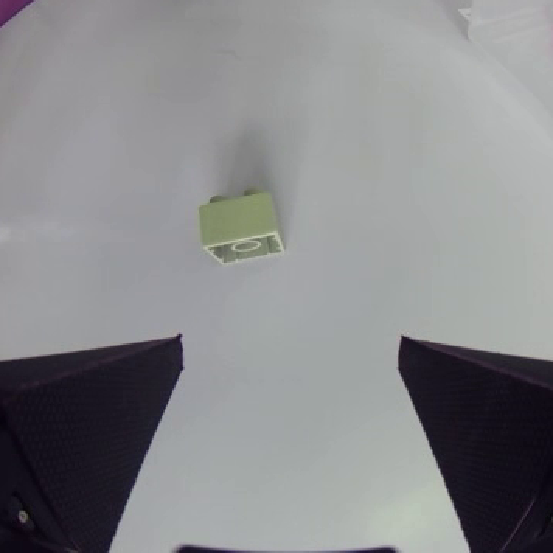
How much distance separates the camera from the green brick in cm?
About 14.4 centimeters

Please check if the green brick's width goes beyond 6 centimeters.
No

